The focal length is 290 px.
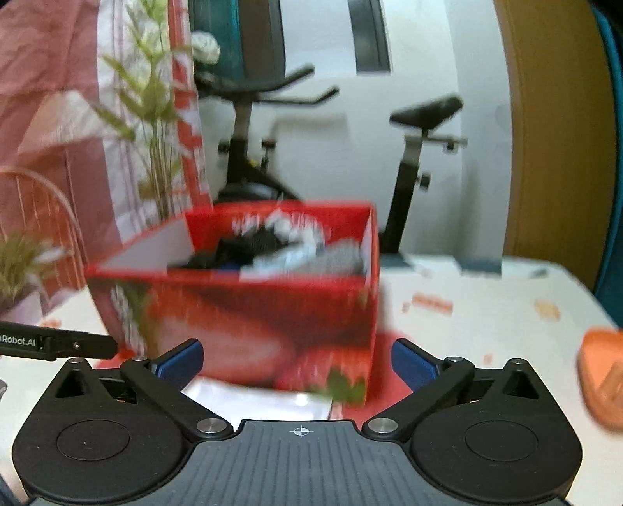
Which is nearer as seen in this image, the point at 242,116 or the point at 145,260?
the point at 145,260

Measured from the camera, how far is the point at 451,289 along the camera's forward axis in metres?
0.397

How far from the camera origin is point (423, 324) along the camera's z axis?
13.18 inches

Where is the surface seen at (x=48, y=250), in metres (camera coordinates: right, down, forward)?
(-0.490, -0.043, 0.416)

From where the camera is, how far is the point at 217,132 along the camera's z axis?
1.166m

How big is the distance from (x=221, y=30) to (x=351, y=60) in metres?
0.769

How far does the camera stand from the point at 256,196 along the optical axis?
0.986 metres

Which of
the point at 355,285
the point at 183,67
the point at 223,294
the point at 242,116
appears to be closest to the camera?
the point at 355,285

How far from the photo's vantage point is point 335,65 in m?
1.058

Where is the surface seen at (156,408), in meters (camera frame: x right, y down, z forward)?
(-0.036, 0.035, 0.062)

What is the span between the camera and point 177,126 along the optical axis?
0.730 metres

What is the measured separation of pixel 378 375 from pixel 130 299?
0.257 m

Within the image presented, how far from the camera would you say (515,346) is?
0.863ft

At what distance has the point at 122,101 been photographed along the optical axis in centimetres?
52.5

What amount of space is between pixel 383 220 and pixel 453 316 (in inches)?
34.87

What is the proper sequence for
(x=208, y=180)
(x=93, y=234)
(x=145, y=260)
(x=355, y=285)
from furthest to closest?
1. (x=208, y=180)
2. (x=93, y=234)
3. (x=145, y=260)
4. (x=355, y=285)

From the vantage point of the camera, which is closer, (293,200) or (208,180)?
(293,200)

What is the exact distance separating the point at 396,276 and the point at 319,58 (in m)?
1.154

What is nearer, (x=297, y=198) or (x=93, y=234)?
(x=93, y=234)

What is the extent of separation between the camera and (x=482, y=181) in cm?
75.3

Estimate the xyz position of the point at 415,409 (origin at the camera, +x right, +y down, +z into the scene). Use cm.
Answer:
(2.8, 3.3, 6.1)

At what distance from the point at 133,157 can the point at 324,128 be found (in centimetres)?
77.3

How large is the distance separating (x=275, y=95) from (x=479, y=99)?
0.832 m
